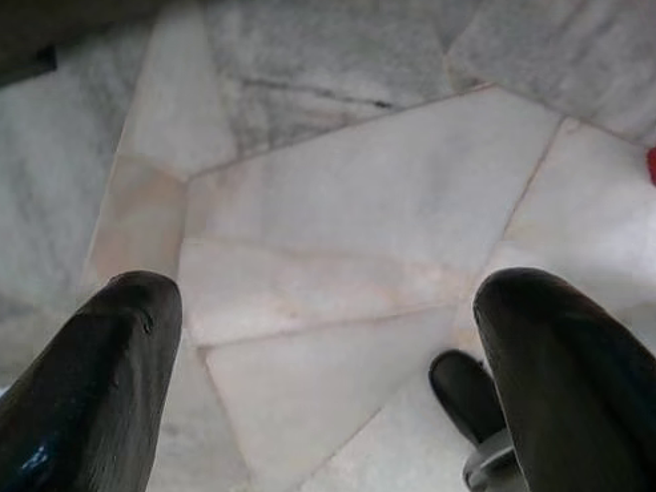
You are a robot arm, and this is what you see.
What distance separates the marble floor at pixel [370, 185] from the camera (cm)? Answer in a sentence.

From the lens, the marble floor at pixel [370, 185] is about 68.9 centimetres away.

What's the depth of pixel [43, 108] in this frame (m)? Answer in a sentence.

Pixel [43, 108] is at a depth of 0.766 metres.

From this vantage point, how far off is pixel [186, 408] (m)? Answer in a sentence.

The estimated depth of pixel [186, 408] from the camera is 0.715 metres.

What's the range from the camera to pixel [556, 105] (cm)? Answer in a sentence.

Relative to the camera, pixel [556, 105] sits at a depth of 66.4 centimetres.

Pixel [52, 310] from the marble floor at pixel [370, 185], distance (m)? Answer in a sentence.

Measured in 3D, the distance from pixel [52, 310] to the marble floor at pixel [370, 185] is 0.488 metres.

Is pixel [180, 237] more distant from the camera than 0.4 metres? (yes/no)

yes

